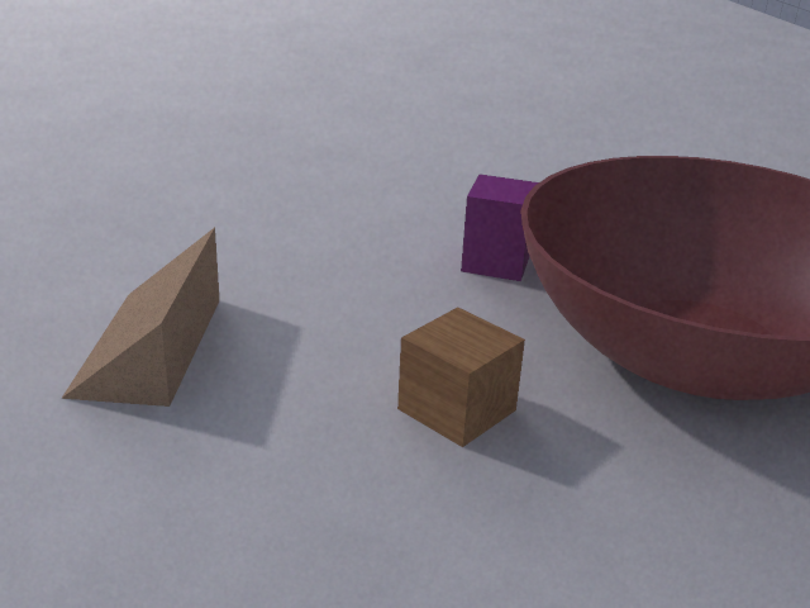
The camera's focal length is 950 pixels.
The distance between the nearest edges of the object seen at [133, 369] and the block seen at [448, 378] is 0.101 m.
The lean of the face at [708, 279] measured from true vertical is 53°.
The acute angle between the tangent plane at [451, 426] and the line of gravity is 0°.
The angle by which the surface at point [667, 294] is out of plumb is 77°.
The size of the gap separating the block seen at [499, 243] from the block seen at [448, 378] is 0.105 m.
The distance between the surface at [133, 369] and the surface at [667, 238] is 0.302 m.
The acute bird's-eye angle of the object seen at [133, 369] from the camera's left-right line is 86°.
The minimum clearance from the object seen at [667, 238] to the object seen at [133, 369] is 0.155 m.
